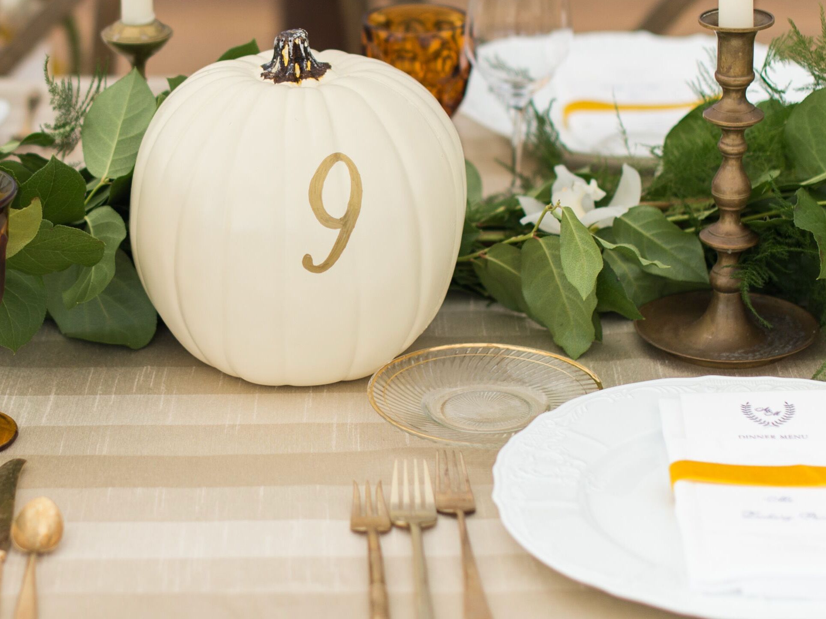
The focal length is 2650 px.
Query: How far off is the brass candlestick holder near (728, 238) from whoever took this picture (feet)?
Result: About 5.4 ft.
Query: Where along the depth axis is the white pumpkin near (298, 214), counting from the camera (feet)?
Result: About 5.2 ft.
Query: Camera-to-pixel (402, 236) range (feet)?
Result: About 5.2 ft.
Query: Kindly provide the distance between the white pumpkin near (298, 214) and the brass candlestick holder near (728, 238). Answer in feet.
Result: About 0.9 ft.
Query: Report the depth value at pixel (100, 304). Answer in feet.
Result: About 5.5 ft.
Query: Now find how far pixel (100, 304) is from pixel (402, 236). Answer in feet.
Result: About 0.7 ft.
Query: Measure pixel (171, 249) to pixel (350, 490), straight line. Answer in feet.
Result: About 0.6 ft.
